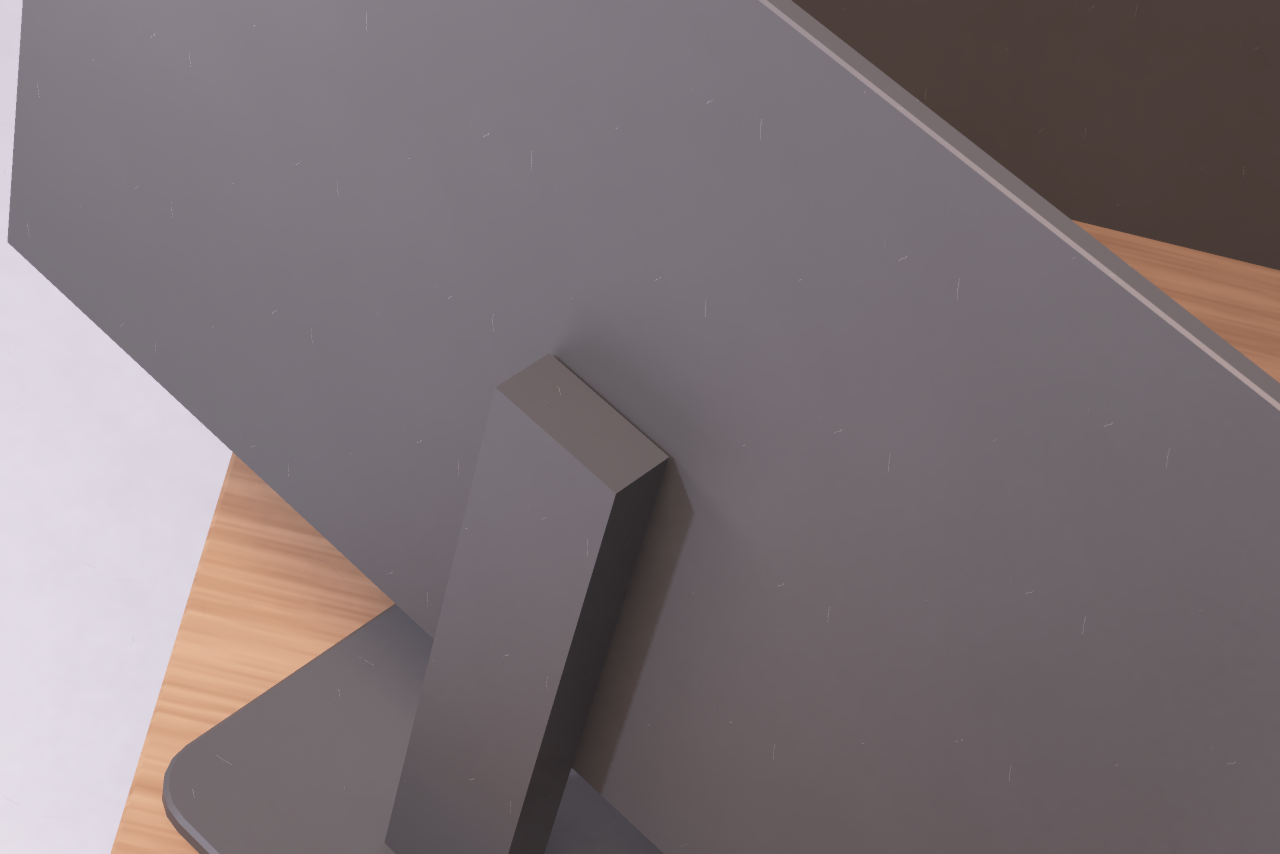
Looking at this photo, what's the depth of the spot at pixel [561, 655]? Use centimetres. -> 106.3
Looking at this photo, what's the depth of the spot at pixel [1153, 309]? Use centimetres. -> 83.1
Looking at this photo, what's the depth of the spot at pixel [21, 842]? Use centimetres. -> 218.3
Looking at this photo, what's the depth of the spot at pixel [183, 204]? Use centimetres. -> 114.9
